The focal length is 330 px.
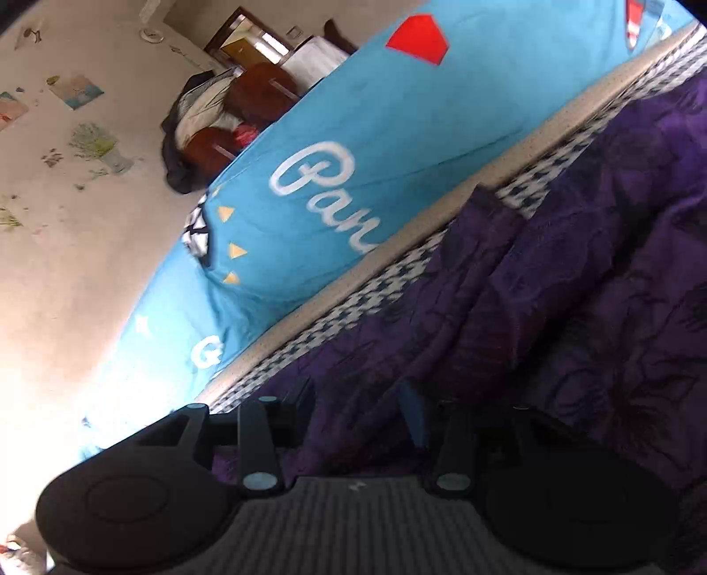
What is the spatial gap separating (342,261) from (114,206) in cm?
148.6

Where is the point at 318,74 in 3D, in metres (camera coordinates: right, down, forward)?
(-0.201, -1.241, 1.435)

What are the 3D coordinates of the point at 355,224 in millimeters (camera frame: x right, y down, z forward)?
(-1, -86, 332)

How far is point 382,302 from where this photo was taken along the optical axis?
0.289m

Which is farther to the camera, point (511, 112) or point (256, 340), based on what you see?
point (256, 340)

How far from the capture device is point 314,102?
0.932ft

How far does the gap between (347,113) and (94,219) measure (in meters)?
1.456

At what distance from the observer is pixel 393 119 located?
0.276 metres

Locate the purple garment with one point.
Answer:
[575,265]

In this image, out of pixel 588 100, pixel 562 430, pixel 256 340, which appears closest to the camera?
pixel 562 430

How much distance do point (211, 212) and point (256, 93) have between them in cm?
129.0

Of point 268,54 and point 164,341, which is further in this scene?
point 268,54

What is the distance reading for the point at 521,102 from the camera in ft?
0.805

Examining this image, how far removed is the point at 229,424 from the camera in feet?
0.265

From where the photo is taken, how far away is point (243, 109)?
132.3cm

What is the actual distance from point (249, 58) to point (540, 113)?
14.216ft

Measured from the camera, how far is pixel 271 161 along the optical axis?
313 millimetres

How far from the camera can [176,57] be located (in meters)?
1.863
